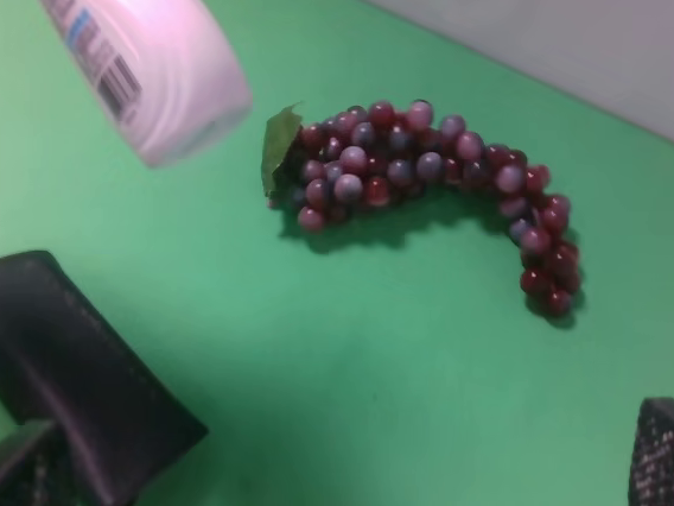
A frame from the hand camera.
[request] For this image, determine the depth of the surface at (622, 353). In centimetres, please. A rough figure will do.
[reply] 46 cm
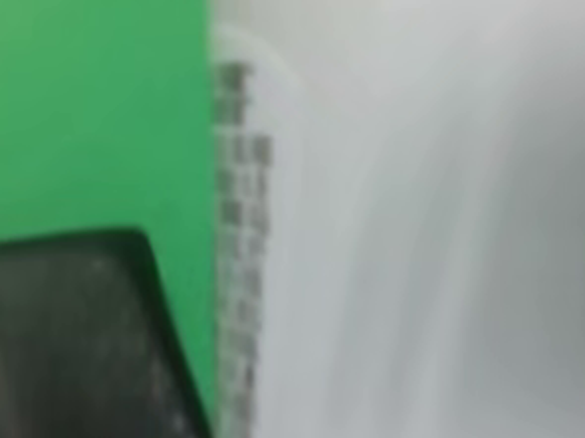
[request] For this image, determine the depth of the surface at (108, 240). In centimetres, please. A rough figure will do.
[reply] 34 cm
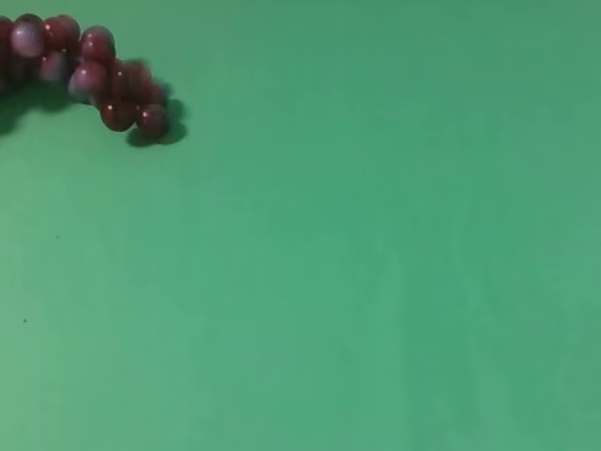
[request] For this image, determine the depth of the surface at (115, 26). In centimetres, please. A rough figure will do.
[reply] 60 cm
